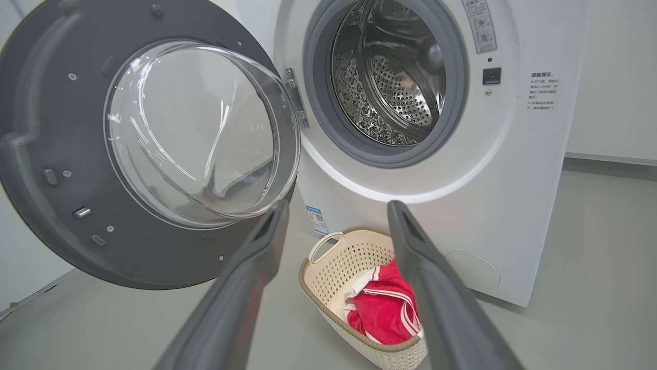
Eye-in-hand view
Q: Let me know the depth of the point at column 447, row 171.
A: It's 45.0 cm away.
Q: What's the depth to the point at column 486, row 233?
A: I'd estimate 44.8 cm.
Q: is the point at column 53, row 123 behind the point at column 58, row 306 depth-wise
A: No.
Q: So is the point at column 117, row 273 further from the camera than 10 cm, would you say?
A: Yes.
